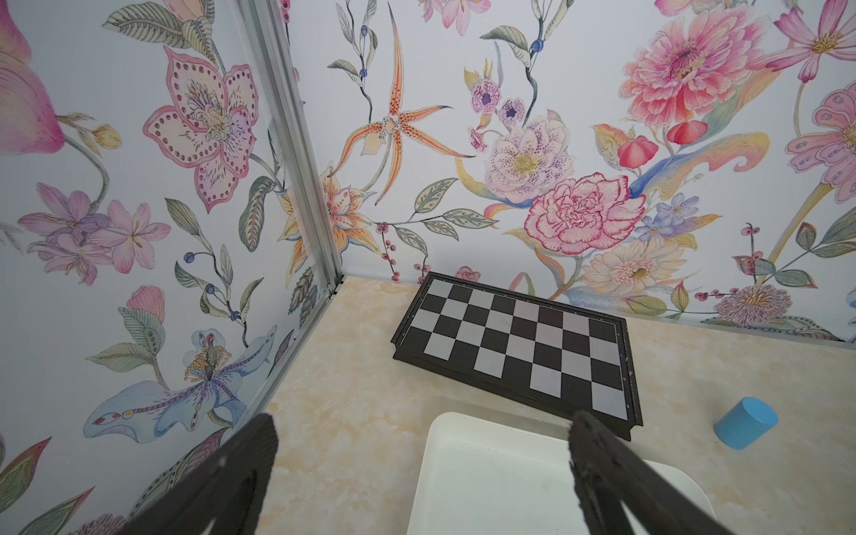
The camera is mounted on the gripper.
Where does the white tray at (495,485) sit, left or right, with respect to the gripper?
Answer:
Right.
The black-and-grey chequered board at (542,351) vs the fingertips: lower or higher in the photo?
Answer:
Higher.
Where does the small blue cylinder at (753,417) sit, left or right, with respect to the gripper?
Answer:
Right.
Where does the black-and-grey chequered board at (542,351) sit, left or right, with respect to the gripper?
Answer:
Right.
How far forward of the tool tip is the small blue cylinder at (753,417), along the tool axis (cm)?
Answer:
15 centimeters.
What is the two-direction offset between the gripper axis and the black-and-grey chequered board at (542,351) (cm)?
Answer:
Right by 16 centimeters, down by 20 centimeters.
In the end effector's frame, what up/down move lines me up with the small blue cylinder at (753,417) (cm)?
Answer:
Down by 19 centimeters.
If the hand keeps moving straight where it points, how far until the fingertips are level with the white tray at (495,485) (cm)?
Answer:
12 centimeters.
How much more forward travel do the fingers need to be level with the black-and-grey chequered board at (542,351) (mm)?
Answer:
251 millimeters.
